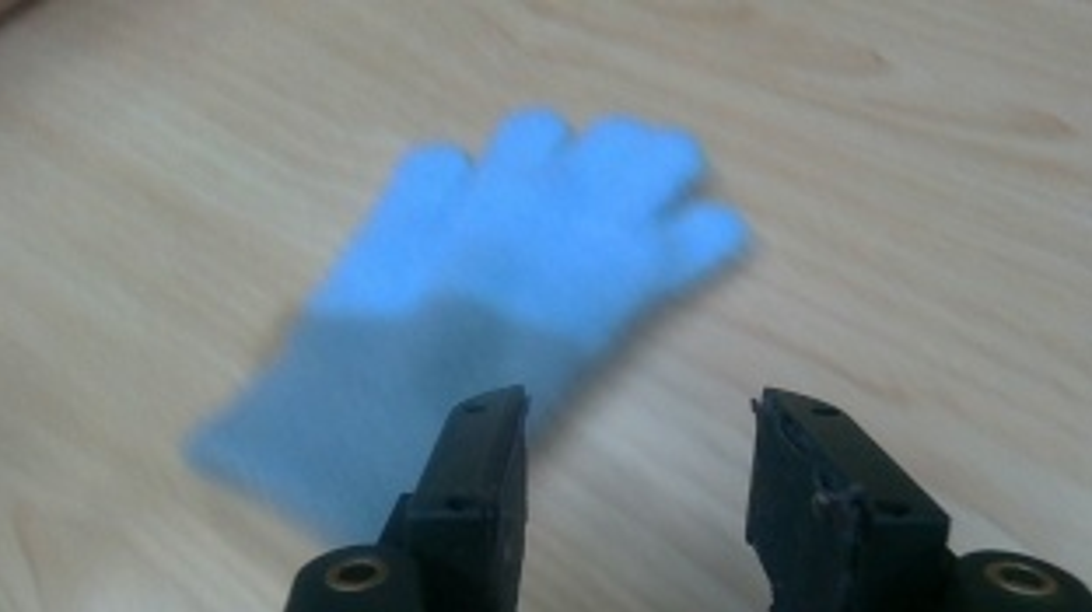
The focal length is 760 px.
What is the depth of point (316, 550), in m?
0.158
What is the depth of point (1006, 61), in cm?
20.7
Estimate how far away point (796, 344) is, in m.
0.172
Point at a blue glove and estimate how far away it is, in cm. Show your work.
Location: (523, 250)
Opposite edges: (252, 491), (656, 130)
Apparent size = √((656 − 252)² + (491 − 130)²) = 542 px
Physical size ≈ 12.8 cm
Distance = focal length × physical size / apparent size = 760 × 12.8 / 542 = 17.9 cm
